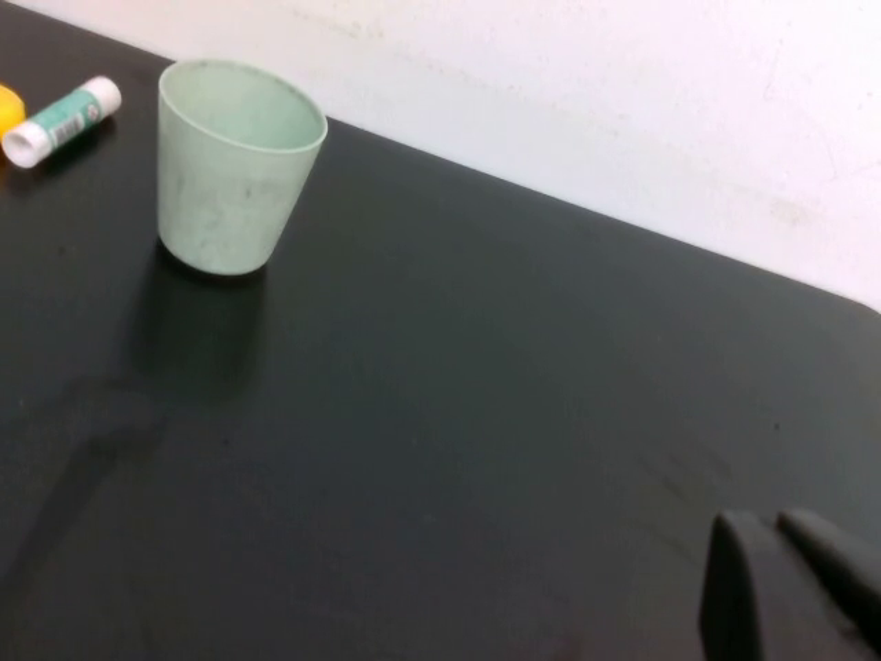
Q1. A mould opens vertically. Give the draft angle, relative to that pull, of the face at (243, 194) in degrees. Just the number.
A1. 9

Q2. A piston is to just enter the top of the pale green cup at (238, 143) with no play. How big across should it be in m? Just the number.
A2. 0.076

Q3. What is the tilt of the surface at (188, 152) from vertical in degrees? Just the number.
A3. 7

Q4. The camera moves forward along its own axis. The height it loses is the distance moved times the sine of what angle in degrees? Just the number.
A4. 38

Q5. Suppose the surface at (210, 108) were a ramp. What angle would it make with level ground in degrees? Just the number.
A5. 68

